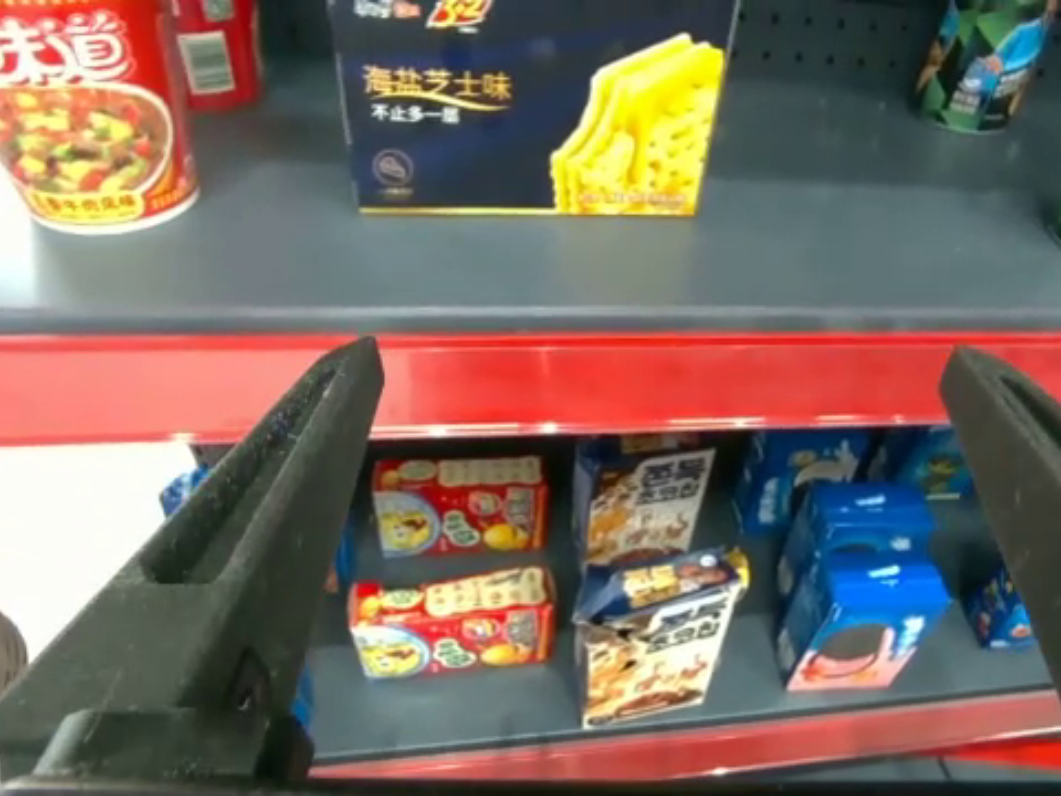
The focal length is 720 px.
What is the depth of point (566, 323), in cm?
27.9
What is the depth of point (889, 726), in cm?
61.8
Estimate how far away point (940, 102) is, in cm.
46.6
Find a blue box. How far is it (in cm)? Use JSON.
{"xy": [874, 598], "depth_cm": 53.4}
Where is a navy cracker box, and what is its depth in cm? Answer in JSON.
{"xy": [529, 102], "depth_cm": 29.7}
